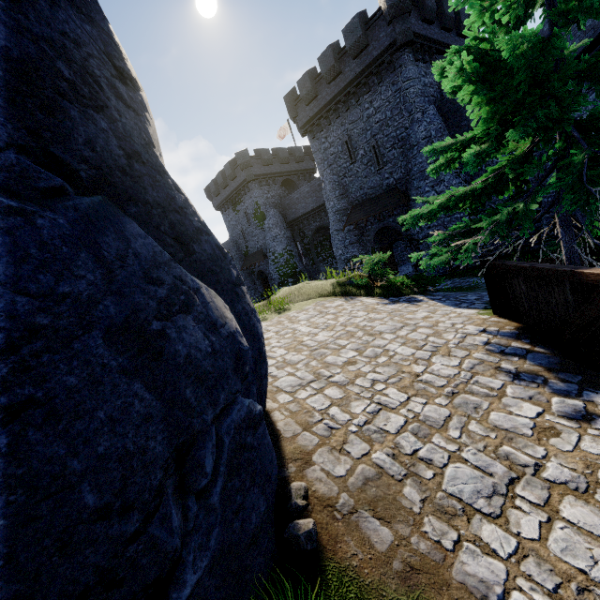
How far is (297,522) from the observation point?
105 inches

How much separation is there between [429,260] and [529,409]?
3.75m

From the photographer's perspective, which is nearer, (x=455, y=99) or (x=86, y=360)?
(x=86, y=360)

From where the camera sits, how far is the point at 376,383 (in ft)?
15.5

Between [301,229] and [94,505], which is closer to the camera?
[94,505]

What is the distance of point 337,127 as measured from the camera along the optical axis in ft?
77.0

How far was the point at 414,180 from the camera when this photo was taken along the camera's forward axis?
19.9m

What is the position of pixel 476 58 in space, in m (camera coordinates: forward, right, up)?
(5.35, 3.15, 4.30)

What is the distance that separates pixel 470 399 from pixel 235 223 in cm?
3909

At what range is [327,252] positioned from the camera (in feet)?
120

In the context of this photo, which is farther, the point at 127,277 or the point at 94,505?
the point at 127,277

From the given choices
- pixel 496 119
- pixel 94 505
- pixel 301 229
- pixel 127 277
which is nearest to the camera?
pixel 94 505

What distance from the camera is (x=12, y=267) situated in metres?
1.01

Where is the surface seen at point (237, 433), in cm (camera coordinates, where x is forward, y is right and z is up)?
(195, -40, -87)

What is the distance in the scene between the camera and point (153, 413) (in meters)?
1.27

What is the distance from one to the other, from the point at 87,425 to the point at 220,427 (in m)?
0.94

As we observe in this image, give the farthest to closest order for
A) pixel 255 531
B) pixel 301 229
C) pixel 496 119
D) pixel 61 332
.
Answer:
1. pixel 301 229
2. pixel 496 119
3. pixel 255 531
4. pixel 61 332

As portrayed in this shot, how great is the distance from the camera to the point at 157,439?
1267mm

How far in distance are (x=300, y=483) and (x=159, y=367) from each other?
2358mm

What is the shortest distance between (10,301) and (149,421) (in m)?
0.65

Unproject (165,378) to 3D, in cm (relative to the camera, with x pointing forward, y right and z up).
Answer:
(143, -64, -37)

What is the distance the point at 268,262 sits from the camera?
37.1 metres

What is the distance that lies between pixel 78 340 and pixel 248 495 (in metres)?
1.49
